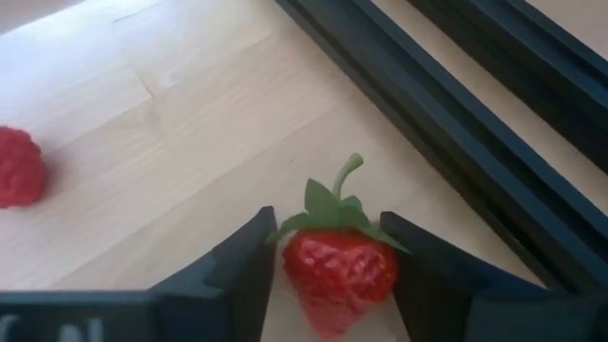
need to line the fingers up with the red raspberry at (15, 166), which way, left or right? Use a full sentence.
Relative to the gripper, the red raspberry at (15, 166) is on the left.
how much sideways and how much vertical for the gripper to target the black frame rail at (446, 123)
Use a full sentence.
The planar move that aligns the end effector with the black frame rail at (446, 123) is 1.6 in right and 1.3 in up.
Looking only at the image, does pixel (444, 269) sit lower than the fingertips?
Yes.
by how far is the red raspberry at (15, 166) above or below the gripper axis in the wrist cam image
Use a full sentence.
Relative to where the jaws point in the wrist view, the red raspberry at (15, 166) is 0.8 in up.
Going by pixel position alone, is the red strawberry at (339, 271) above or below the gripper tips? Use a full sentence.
In the image, the red strawberry at (339, 271) is below the gripper tips.
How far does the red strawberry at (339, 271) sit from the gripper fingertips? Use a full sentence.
From the end effector fingertips to the red strawberry at (339, 271) it is 1.0 in.
